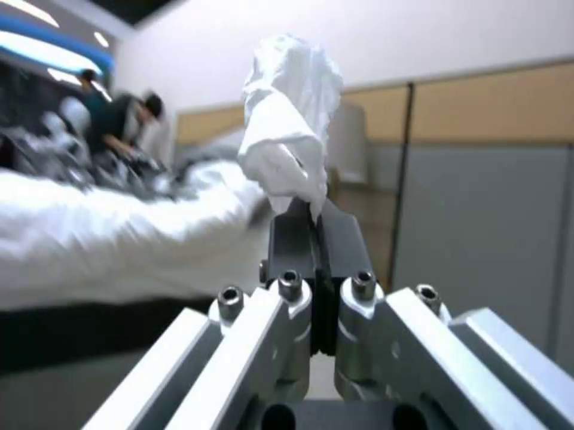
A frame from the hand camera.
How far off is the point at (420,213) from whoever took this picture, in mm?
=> 1253 mm.
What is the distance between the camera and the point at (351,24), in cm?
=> 160.9 cm.
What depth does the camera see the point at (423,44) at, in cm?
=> 133.9 cm.
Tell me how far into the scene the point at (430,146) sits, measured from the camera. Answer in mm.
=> 1246 mm.
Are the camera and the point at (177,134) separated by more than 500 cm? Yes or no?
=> No.
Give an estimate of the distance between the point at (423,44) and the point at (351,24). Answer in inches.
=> 17.0 in.
